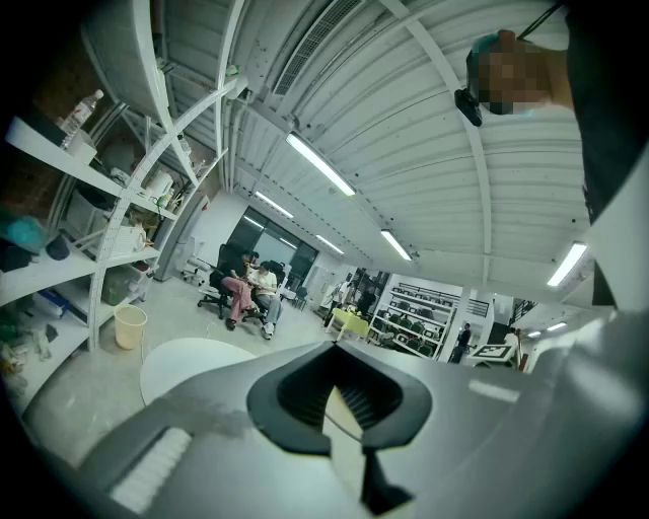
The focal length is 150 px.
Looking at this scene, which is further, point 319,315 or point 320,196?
point 319,315

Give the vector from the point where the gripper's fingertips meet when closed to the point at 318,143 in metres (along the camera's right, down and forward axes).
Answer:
(-0.138, -1.752, 1.741)

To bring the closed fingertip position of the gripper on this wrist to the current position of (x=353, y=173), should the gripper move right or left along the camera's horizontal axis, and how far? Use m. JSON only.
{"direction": "right", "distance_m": 0.381}

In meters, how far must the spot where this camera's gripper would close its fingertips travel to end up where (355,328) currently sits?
3.791

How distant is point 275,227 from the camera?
457.4cm

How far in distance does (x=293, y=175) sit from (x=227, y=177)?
75.20 inches

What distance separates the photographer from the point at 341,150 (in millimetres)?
1833

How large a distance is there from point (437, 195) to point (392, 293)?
9.424 ft

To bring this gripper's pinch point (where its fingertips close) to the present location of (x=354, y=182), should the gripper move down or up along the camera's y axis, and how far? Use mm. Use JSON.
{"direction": "up", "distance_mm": 1370}

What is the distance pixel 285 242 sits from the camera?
15.253ft

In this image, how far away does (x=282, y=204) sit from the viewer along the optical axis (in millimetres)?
3940

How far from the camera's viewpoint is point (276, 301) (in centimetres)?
216.2

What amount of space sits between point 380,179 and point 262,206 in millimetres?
3722

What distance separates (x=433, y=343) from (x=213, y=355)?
3954 mm

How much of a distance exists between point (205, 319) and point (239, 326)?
49.5 centimetres

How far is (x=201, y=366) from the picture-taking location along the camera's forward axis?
348mm

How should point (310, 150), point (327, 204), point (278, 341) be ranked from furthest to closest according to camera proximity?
point (327, 204) → point (278, 341) → point (310, 150)

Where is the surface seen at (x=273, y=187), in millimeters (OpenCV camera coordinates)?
(-1307, -1817, 3330)

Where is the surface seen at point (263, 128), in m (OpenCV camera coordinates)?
(-1.021, -2.126, 1.846)

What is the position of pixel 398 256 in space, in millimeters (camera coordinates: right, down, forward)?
(1957, -167, 4076)

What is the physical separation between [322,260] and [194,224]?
335.9 centimetres

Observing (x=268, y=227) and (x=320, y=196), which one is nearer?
(x=320, y=196)

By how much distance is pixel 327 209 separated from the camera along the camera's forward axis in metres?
3.517

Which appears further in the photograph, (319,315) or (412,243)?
(319,315)

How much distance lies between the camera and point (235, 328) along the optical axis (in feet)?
5.847

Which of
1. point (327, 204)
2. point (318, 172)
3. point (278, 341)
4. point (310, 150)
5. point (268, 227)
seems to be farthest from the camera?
point (268, 227)

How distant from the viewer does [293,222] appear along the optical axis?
4.473 meters
